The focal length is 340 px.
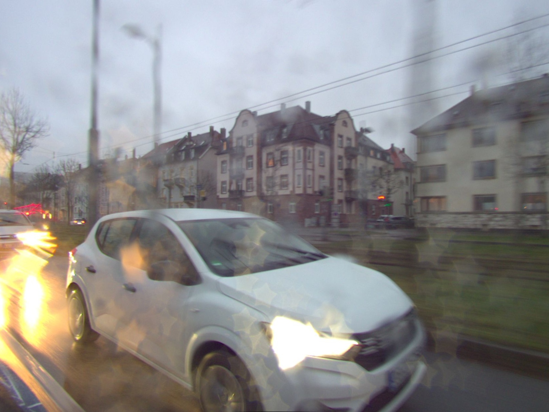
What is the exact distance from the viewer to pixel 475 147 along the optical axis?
32.7 metres

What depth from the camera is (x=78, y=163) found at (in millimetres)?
48687

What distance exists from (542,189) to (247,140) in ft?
125

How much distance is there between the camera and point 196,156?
64597mm

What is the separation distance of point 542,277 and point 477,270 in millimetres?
1328

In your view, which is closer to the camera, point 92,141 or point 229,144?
point 92,141

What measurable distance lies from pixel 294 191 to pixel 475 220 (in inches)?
887

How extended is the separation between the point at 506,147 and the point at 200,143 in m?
53.6

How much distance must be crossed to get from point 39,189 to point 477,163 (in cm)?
6251

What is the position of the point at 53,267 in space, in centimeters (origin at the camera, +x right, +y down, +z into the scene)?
(-597, 163, 934)

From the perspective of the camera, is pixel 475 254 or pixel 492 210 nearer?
pixel 475 254

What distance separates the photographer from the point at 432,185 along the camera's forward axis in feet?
116

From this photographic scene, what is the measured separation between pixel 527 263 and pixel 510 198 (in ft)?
85.4

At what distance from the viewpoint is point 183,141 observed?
77227 millimetres

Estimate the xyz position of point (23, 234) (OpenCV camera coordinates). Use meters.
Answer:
(-8.78, 0.96, 12.08)

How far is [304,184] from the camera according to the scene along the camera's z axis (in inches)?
1828

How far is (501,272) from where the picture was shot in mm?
7575

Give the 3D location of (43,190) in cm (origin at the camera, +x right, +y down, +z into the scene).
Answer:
(-3815, -244, 5685)

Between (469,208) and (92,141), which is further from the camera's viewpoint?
(469,208)

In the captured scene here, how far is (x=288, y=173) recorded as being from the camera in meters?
48.5

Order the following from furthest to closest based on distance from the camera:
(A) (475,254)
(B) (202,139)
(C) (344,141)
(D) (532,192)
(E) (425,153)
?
(B) (202,139) > (C) (344,141) > (E) (425,153) > (D) (532,192) > (A) (475,254)

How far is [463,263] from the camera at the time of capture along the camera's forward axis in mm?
9107

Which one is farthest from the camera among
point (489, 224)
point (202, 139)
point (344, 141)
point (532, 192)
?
point (202, 139)
